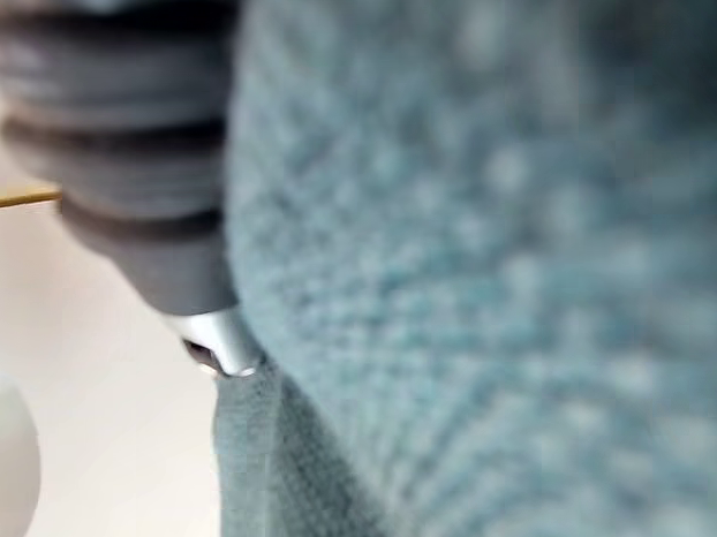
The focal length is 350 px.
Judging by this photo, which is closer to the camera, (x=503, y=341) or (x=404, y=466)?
(x=503, y=341)

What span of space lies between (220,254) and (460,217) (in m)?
0.059

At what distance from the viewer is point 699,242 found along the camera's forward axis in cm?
4.6

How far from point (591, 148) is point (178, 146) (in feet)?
0.207

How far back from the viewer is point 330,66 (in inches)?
1.88

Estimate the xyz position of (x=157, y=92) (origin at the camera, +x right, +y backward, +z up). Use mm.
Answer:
(-32, -56, 28)

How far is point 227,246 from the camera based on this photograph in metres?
0.078

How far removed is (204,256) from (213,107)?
0.034 metres

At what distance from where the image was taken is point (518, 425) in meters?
0.052

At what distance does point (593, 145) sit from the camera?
4.4 cm

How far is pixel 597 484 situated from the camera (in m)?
0.048

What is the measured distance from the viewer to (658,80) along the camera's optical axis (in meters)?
0.041

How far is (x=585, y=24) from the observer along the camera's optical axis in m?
0.040

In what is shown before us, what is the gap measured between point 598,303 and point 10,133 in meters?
0.103

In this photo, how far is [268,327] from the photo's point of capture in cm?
7.5

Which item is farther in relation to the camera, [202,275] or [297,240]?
[202,275]

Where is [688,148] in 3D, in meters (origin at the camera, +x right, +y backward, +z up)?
(0.042, -0.045, 0.015)

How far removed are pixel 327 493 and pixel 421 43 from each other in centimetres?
8.7

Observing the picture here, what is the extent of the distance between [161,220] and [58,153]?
2.0 cm

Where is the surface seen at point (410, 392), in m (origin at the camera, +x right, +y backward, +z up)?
(0.008, -0.055, -0.020)
